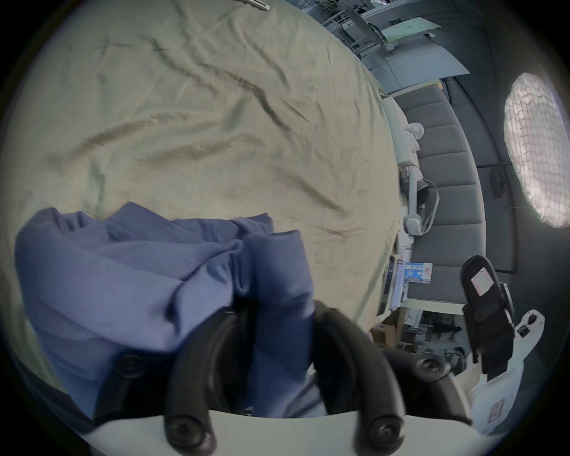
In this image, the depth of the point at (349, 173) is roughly 26 centimetres.
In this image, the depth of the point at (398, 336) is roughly 142 centimetres.
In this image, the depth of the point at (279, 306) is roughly 9 centimetres.
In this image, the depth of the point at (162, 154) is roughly 10 centimetres.
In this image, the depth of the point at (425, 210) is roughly 54 centimetres.
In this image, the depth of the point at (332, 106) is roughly 25 centimetres.
